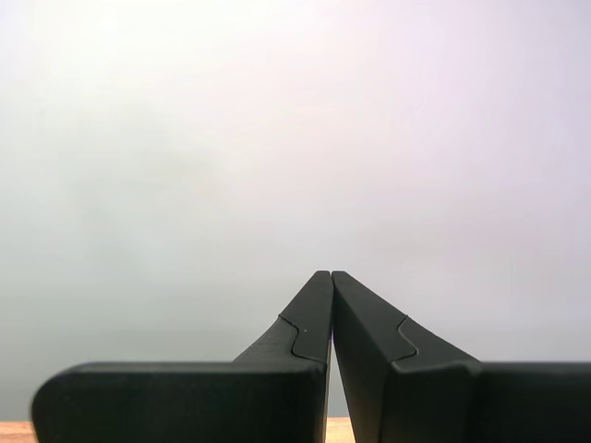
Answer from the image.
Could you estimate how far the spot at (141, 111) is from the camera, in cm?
82.8 centimeters.
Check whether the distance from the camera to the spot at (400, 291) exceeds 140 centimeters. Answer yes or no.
No.
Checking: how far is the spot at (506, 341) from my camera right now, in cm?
101.5 centimeters.
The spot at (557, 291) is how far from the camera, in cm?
97.1 centimeters.
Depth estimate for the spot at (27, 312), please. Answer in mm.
966 millimeters.
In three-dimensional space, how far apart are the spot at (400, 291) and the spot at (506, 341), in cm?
35.0 centimeters.
